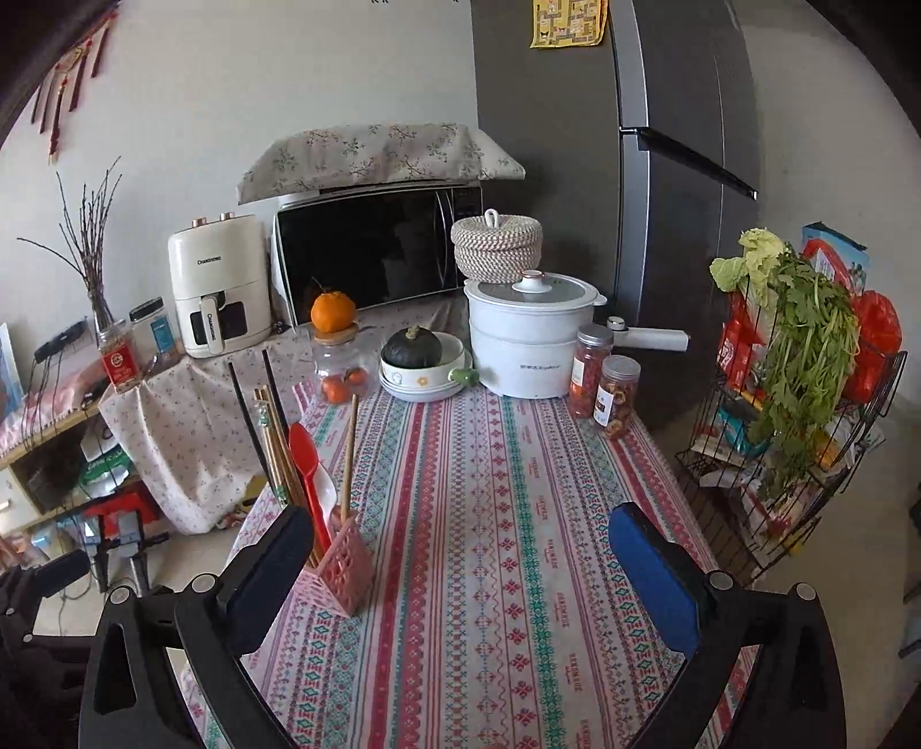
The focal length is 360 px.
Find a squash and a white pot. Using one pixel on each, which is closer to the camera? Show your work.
Squash: at (414, 347), depth ≈ 59.0 cm
White pot: at (525, 323), depth ≈ 51.8 cm
Depths: 51.8 < 59.0
Closer to the camera: white pot
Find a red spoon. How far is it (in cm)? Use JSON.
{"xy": [302, 446], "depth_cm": 27.5}
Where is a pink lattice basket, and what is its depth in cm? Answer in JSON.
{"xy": [337, 586], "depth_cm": 27.5}
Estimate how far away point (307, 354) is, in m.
0.73
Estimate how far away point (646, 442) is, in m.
0.50
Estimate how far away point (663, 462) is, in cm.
46.3
